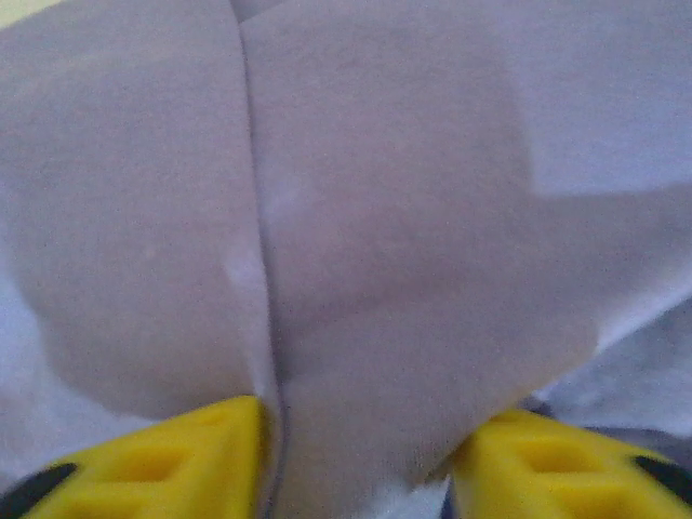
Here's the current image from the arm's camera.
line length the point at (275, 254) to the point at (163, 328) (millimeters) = 30
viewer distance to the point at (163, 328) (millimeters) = 95
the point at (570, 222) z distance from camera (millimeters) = 84
